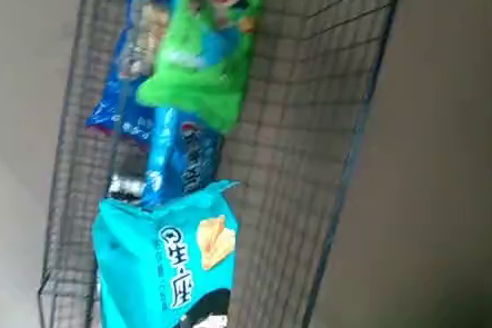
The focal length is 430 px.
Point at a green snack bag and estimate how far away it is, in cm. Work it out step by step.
Location: (202, 61)
Edge pixels: (171, 22), (251, 45)
Span in pixels = sqrt((251 - 171)^2 + (45 - 22)^2) = 83 px
Actual span ≈ 4.3 cm
Distance = focal length * actual span / span in pixels = 430 * 4.3 / 83 = 22.3 cm
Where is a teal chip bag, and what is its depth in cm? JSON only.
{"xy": [163, 257], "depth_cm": 14.3}
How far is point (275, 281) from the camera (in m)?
0.67
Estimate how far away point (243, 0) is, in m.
0.21
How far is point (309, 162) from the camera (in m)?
0.63
